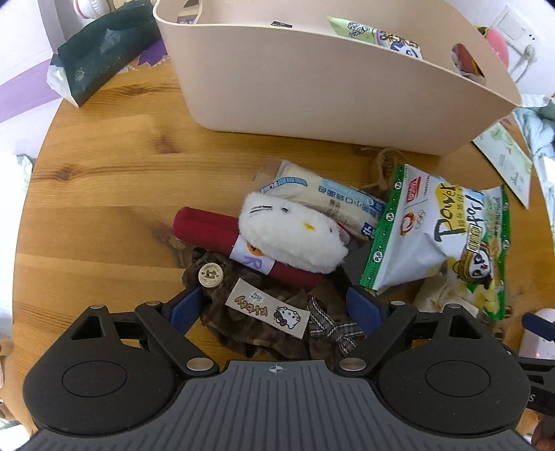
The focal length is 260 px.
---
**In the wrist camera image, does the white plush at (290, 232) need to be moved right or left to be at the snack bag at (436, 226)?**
right

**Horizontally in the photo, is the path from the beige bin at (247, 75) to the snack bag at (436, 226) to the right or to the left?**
right

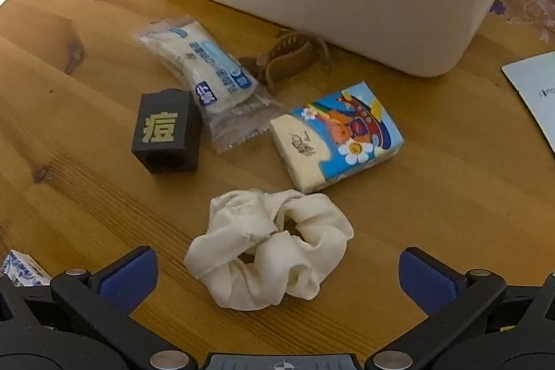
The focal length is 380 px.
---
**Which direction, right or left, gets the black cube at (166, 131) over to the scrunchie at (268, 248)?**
right

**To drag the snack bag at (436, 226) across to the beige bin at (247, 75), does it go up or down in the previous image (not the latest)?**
up

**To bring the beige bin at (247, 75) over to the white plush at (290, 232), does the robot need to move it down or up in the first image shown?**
down

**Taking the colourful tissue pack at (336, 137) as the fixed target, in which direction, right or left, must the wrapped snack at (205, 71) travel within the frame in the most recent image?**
right

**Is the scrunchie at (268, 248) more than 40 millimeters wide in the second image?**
yes

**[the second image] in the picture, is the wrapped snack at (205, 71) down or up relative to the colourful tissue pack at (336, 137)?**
up

